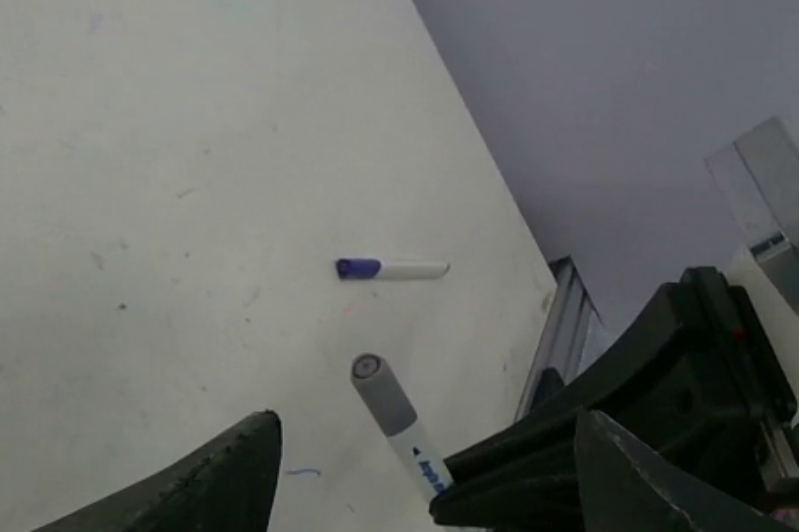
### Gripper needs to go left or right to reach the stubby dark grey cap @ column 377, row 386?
The stubby dark grey cap @ column 377, row 386? left.

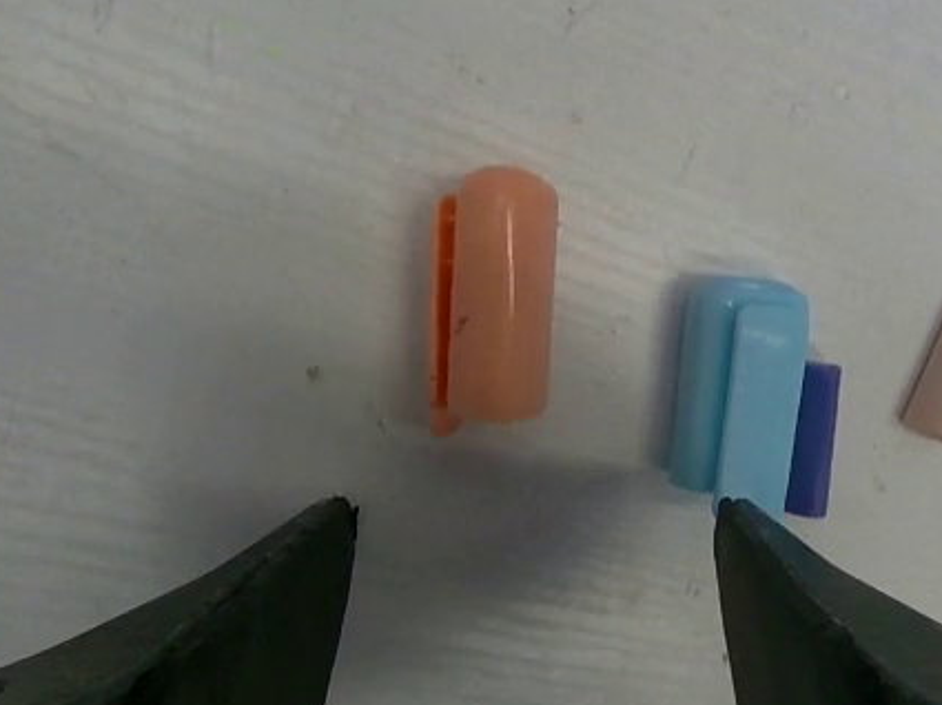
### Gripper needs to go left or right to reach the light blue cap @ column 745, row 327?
The light blue cap @ column 745, row 327? right.

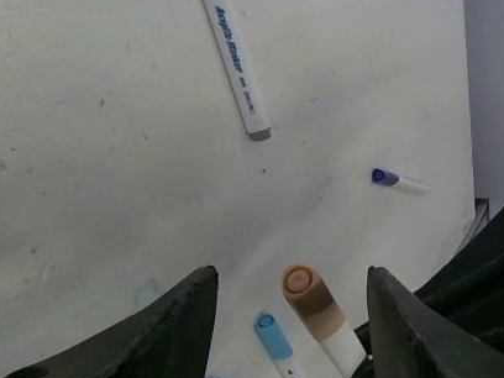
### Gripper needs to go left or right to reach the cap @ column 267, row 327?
The cap @ column 267, row 327? left.

